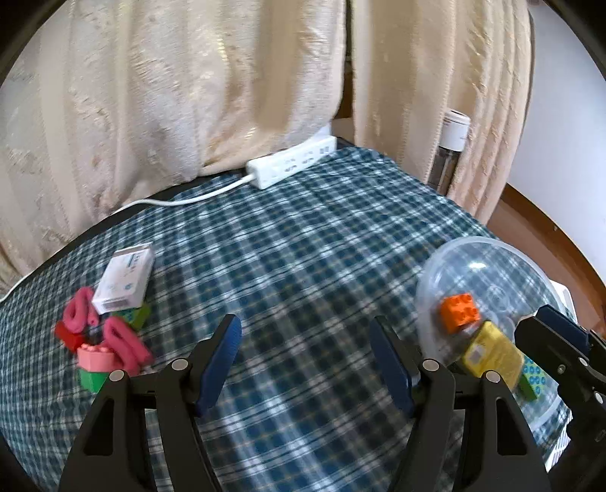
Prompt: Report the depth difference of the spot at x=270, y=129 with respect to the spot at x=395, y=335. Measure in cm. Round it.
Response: 24

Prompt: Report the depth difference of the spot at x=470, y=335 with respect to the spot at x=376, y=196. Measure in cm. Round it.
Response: -15

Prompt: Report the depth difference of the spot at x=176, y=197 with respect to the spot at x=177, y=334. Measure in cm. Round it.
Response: 16

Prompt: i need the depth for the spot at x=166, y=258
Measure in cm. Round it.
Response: 26

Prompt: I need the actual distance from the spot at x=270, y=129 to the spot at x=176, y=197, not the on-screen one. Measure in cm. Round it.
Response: 20

